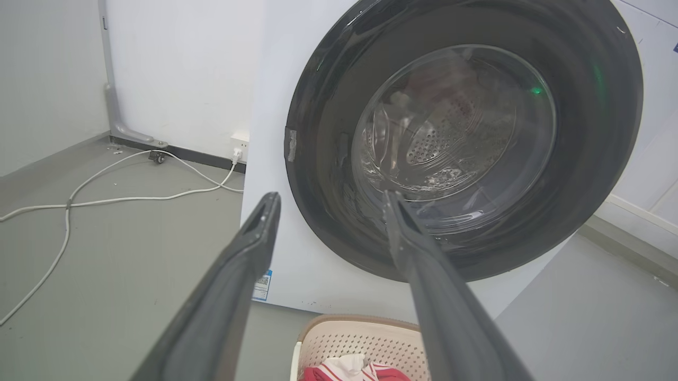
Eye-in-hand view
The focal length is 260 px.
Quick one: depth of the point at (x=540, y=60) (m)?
approx. 0.330 m
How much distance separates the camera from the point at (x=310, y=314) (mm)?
approx. 648 mm
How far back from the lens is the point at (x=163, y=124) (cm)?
approx. 105.4 cm
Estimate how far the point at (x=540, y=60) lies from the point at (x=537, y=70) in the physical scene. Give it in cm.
approx. 1.4 cm
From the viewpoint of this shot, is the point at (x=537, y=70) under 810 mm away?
yes
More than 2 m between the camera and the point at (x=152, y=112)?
no
